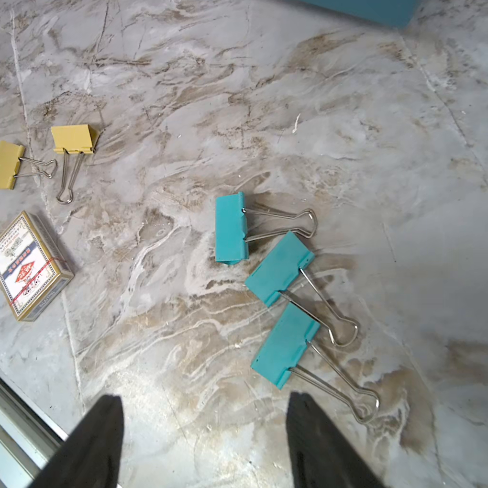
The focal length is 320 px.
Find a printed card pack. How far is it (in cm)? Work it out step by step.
Location: (30, 263)
Edges: (10, 224), (48, 304)
Apparent span = √((48 - 10)² + (304 - 224)²) = 89 px
True span ≈ 9.1 cm
Distance = focal length · true span / apparent span = 320 · 9.1 / 89 = 32.7 cm
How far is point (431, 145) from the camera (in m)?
0.24
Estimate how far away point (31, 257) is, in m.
0.31
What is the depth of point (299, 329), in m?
0.22
